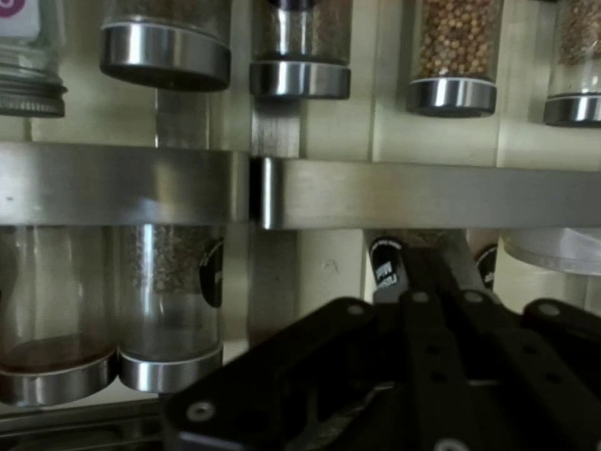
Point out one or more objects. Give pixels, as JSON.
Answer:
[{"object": "glass jar", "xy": [386, 265]}]

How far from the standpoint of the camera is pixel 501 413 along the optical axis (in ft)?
0.28

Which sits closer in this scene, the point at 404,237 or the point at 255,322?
the point at 404,237

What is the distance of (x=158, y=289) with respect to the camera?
191 millimetres

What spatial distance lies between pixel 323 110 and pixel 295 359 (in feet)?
0.55

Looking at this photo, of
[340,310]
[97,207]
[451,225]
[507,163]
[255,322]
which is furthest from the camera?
[507,163]

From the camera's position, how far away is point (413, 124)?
255 millimetres

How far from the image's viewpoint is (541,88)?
27.1 cm

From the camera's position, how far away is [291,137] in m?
0.24

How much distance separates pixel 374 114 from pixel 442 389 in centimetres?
19.1

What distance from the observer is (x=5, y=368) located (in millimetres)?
180

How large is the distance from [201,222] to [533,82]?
22.6cm

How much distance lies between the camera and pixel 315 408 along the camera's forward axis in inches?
4.30

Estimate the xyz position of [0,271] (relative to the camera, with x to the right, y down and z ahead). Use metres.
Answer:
(-0.109, 0.017, 0.177)

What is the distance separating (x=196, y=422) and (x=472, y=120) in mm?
236

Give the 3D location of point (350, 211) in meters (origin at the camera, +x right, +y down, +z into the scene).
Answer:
(0.018, -0.005, 0.162)

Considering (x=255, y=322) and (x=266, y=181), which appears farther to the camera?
(x=255, y=322)

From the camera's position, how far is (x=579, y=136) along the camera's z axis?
0.928 ft
